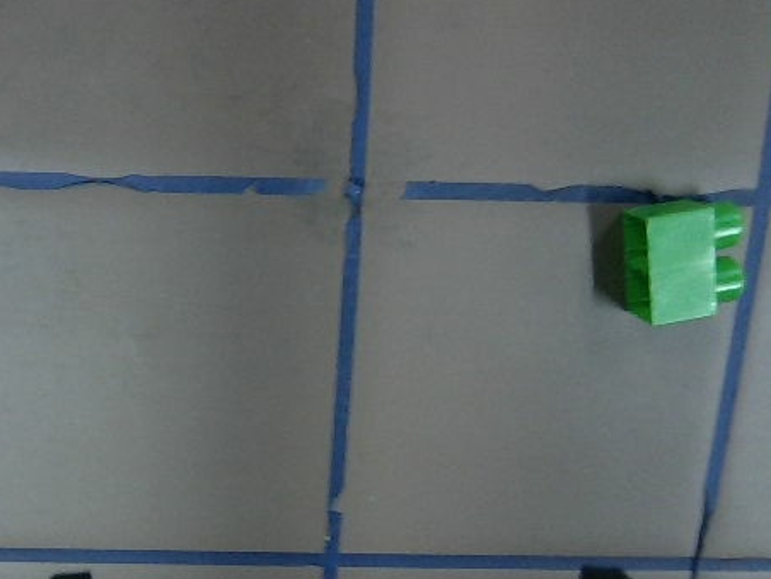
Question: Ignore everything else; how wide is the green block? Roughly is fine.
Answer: It measures about 6 cm.

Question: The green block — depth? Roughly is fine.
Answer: 44 cm or so.

